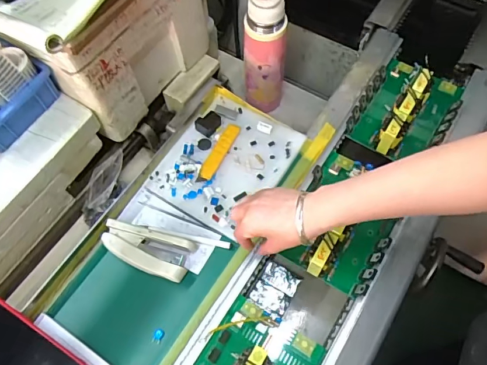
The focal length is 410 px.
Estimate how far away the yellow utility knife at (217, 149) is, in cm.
58.4
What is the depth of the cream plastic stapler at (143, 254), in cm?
51.8
